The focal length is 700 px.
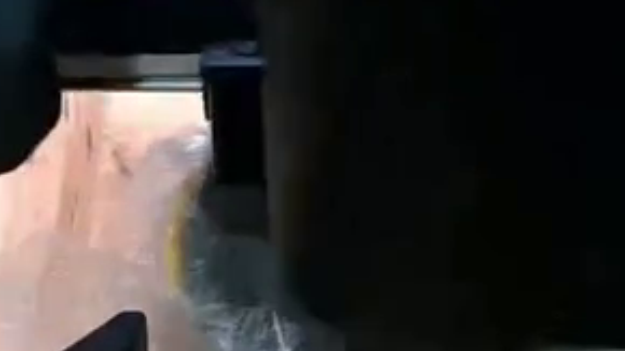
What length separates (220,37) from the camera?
0.117 m

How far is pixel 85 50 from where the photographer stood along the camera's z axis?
11.7 cm

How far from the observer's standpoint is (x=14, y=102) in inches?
3.86

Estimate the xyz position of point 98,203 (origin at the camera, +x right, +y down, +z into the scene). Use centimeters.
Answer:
(-7.2, 0.9, 22.8)

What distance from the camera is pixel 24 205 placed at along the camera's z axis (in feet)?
0.727

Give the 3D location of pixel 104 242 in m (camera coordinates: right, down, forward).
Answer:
(-0.067, 0.021, 0.217)

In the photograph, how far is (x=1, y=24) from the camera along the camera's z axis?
97mm

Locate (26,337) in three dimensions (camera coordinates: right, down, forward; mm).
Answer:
(-81, 46, 187)

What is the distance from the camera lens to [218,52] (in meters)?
0.113

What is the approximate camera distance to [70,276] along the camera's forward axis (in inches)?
8.04

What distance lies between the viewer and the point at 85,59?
0.118 m

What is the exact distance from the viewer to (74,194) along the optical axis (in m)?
0.228
